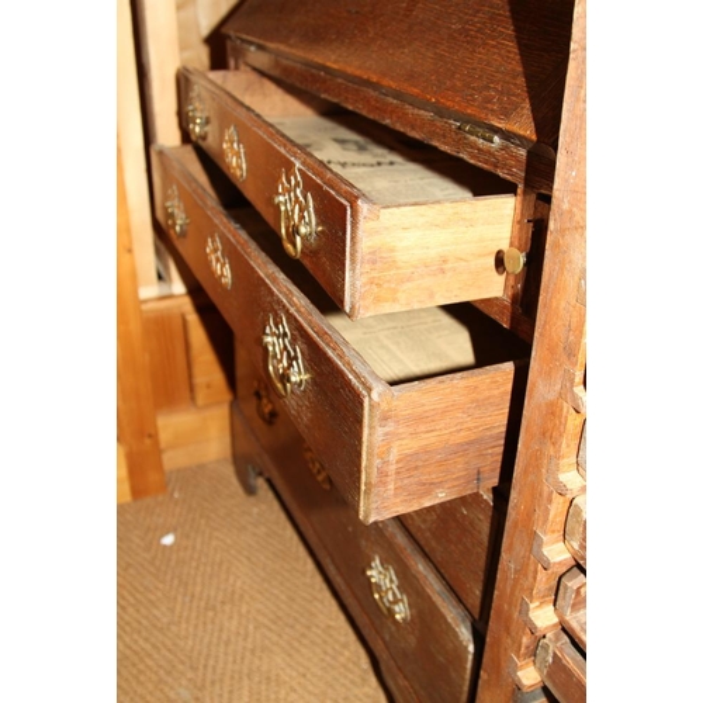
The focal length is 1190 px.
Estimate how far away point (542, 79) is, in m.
1.02
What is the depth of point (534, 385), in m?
1.02
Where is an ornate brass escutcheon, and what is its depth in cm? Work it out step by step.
Pixel: (294, 213)
Opposite edges: (293, 169), (298, 258)
Span in pixels = √((298 - 293)² + (258 - 169)²) = 89 px
Physical span ≈ 8.5 cm
Depth = focal length · physical span / span in pixels = 1190 · 8.5 / 89 = 113.7 cm
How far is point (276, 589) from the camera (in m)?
1.71
